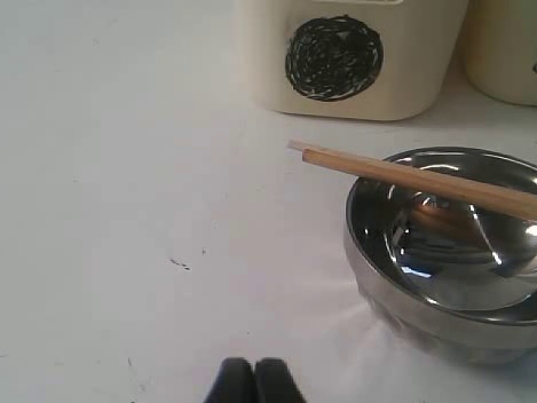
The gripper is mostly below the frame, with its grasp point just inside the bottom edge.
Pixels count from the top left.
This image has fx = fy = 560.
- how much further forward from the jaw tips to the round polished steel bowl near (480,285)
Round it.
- 0.15 m
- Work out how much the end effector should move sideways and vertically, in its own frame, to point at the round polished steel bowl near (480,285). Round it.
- right by 0.11 m and down by 0.04 m
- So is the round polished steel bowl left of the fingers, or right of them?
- right
